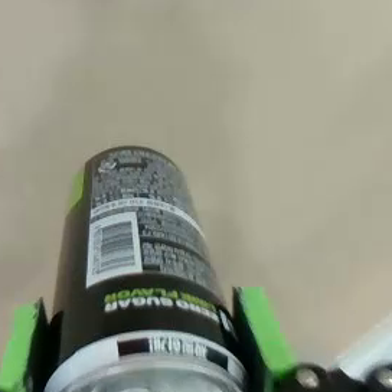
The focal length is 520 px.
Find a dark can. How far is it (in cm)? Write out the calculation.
Position in the image: (134, 235)
Endpoints: (55, 324), (225, 311)
Apparent span = √((225 - 55)² + (324 - 311)²) = 170 px
Actual span ≈ 4.5 cm
Distance = focal length × actual span / apparent span = 520 × 4.5 / 170 = 13.8 cm
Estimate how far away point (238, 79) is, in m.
0.32
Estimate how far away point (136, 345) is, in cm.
11.1
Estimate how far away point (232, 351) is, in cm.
11.9
